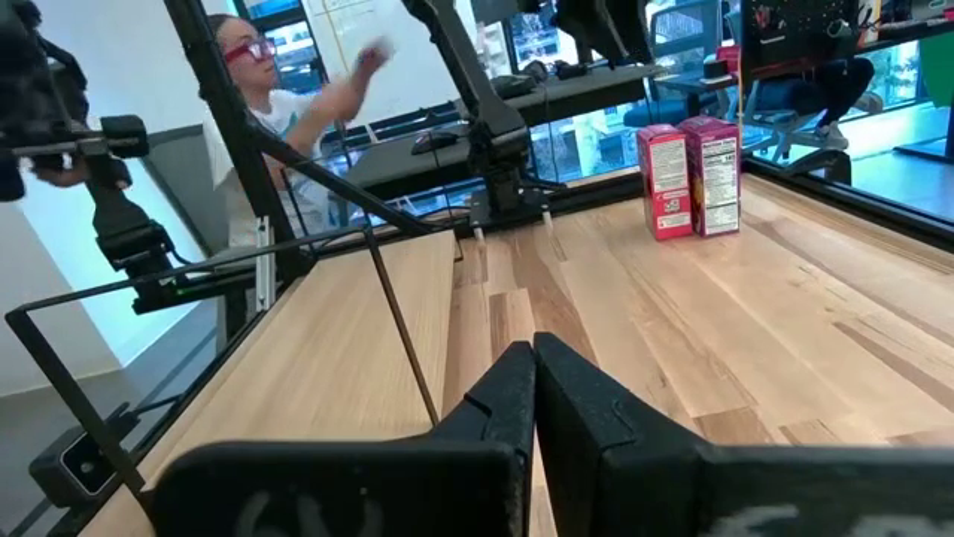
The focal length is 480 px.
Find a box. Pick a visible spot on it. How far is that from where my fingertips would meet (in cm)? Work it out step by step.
Where the fingertips would meet: pixel (533, 351), depth ≈ 10.9 cm
Box: pixel (661, 140), depth ≈ 53.7 cm
Ahead = object depth − fingertip depth = 53.7 − 10.9 = 42.8 cm
Right of the fingertips ≈ 18.4 cm
Down from the fingertips ≈ -16.2 cm
Total distance = √(ahead² + right² + down²) = √(42.8² + 18.4² + (-16.2)²) = 49.3 cm
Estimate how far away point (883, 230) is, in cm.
47.8
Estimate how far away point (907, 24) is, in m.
2.19
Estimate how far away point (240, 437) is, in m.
0.35
